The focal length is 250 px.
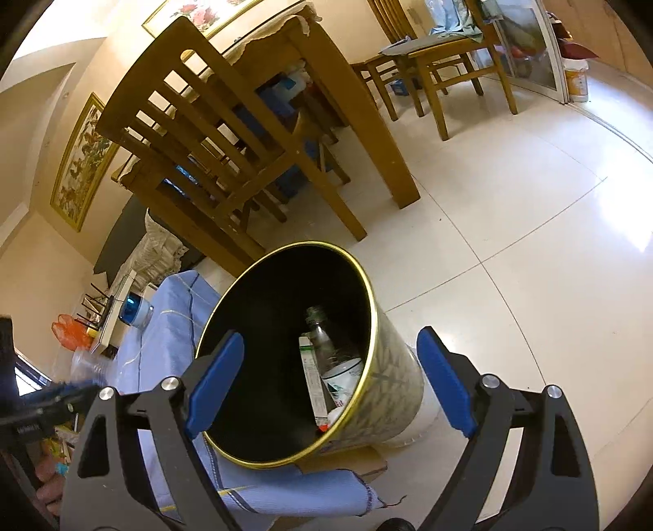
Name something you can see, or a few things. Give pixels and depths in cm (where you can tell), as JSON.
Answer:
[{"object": "carton", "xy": [312, 380], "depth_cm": 36.1}, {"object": "white bucket", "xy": [576, 82]}, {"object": "blue cloth", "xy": [176, 331], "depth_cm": 31.7}, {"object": "glass bottle", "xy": [323, 339]}, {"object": "blue-capped jar", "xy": [137, 311], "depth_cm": 37.7}]

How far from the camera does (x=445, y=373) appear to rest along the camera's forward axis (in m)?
0.08

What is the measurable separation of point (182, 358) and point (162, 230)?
5.263 ft

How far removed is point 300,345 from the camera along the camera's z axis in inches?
14.45

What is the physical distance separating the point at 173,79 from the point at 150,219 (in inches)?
50.30

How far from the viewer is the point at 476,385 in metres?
0.07

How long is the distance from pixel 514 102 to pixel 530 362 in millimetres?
1139

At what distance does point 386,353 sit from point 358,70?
1715mm

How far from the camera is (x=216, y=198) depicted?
72.6 cm

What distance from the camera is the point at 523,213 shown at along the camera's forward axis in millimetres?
574

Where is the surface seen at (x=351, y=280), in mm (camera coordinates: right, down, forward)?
(23, 18, 268)

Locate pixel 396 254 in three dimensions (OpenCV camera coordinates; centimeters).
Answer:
(21.2, -2.7, 77.6)

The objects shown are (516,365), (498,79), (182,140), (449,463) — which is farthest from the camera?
(498,79)

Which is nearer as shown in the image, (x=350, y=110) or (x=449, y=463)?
(x=449, y=463)

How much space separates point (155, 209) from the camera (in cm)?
74.1

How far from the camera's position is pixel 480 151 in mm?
804

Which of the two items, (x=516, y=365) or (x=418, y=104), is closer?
(x=516, y=365)

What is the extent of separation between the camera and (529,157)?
65.1cm
